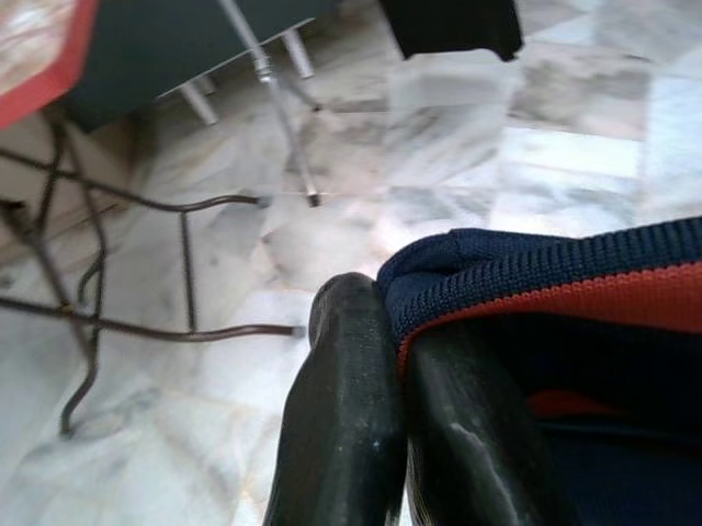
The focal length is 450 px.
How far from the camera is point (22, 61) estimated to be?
424 mm

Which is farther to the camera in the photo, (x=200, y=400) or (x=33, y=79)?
(x=200, y=400)

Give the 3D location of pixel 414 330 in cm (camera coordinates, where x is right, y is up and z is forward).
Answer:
(0.8, -1.0, 6.5)

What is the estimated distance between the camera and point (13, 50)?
1.493 ft

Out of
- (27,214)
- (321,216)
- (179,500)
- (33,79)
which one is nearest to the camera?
(33,79)

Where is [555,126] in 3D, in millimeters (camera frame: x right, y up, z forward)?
(452, 307, 1000)

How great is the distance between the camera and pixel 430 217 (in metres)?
0.975

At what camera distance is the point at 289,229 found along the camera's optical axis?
109.3 cm

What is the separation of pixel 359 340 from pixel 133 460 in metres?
1.051

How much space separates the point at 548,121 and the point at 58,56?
95.4cm

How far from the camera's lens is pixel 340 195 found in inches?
43.22

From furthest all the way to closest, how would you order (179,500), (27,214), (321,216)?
(321,216) > (179,500) > (27,214)

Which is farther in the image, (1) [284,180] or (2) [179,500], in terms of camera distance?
(1) [284,180]

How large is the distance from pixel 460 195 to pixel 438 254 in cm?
93.5

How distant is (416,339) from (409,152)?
1.083 meters

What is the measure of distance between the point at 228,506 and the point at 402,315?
0.891 m

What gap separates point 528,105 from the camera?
1064 mm

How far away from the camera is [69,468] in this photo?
0.953 metres

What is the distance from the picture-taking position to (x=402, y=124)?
1.174 m

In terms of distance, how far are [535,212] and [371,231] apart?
0.349 meters

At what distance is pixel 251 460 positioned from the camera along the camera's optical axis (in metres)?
0.835

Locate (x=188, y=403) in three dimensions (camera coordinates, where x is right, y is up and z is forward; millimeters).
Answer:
(-361, -306, 947)

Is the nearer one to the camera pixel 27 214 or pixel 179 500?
pixel 27 214
